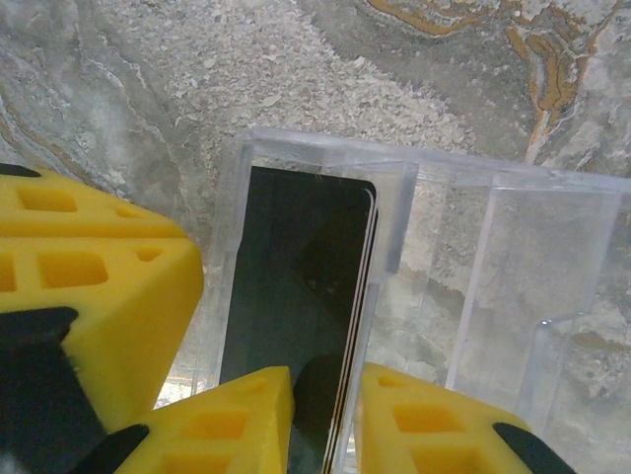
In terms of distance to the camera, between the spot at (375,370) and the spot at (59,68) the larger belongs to the spot at (59,68).
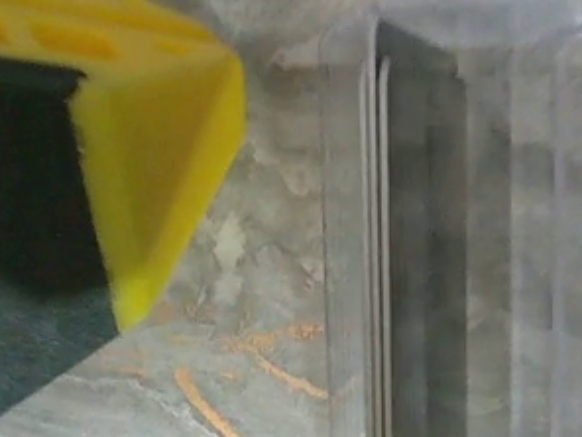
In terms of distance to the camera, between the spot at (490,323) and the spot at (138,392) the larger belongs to the spot at (138,392).
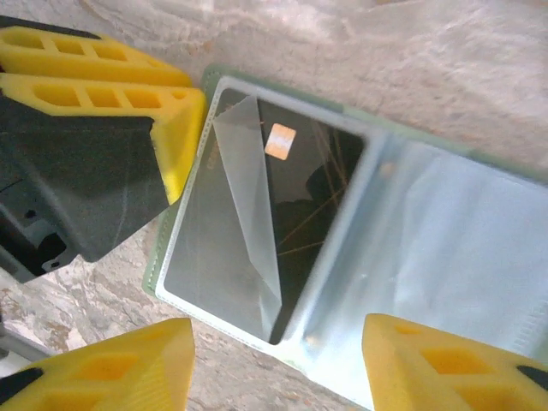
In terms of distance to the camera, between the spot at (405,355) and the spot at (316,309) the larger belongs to the spot at (316,309).
